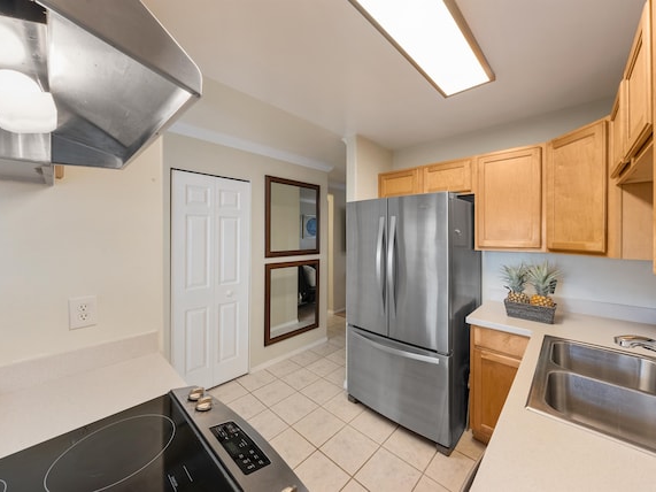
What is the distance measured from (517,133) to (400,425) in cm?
255

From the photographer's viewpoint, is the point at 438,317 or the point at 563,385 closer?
the point at 563,385

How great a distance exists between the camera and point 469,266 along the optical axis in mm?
1986

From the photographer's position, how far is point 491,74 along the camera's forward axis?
4.84ft

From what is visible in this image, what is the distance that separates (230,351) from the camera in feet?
8.90

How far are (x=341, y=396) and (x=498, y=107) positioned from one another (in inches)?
107

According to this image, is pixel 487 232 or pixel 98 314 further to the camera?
pixel 487 232

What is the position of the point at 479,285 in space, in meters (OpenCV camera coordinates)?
(1.32, 0.34, 2.19)

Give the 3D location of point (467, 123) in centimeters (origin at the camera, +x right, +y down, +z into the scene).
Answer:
(120, -105, 219)

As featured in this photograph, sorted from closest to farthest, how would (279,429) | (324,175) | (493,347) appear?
(493,347)
(279,429)
(324,175)

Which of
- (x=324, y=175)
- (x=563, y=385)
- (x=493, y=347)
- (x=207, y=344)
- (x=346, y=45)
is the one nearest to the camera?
(x=563, y=385)

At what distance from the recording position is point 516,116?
6.70 feet

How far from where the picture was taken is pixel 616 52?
1302 millimetres

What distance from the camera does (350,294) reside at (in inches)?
89.6

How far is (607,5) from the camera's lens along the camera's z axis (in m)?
1.05

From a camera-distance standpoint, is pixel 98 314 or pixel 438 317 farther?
pixel 438 317

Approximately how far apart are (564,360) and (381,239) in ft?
4.13

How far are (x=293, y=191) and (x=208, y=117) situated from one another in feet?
4.15

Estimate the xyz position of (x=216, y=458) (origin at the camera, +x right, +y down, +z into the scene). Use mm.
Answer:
(-271, 522, 669)

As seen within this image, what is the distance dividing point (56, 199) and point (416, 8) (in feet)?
5.25

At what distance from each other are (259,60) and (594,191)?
2.02 meters

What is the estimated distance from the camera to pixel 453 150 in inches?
97.3

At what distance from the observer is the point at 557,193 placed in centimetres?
159
